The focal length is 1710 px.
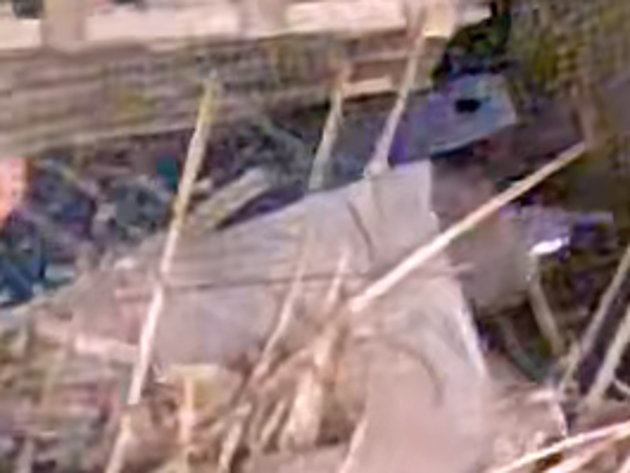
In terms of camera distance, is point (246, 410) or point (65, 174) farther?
point (65, 174)

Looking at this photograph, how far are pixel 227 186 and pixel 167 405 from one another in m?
0.15

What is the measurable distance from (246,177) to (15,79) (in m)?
0.15

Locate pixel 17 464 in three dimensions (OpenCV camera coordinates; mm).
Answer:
(-156, 121, 897)

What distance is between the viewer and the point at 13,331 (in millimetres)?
991

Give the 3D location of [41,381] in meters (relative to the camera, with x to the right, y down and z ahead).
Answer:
(-0.147, 0.079, 0.920)

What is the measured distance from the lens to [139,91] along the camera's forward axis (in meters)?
1.01

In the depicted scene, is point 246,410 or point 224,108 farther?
point 224,108

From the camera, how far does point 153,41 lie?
3.330 feet

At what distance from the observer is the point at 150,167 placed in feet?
3.32

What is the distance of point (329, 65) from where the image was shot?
1020 millimetres

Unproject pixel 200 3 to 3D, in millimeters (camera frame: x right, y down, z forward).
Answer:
(-68, -141, 1029)

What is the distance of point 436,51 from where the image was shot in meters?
1.04

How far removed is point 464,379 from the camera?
3.244 ft

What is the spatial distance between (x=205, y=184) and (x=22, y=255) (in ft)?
0.39

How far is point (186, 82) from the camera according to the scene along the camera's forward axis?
1.01 metres

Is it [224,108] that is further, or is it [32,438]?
[224,108]

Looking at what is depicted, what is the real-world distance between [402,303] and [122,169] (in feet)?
0.60

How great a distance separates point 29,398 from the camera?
0.92 metres

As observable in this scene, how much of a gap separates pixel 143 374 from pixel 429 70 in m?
0.27

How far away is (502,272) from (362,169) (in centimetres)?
11.1
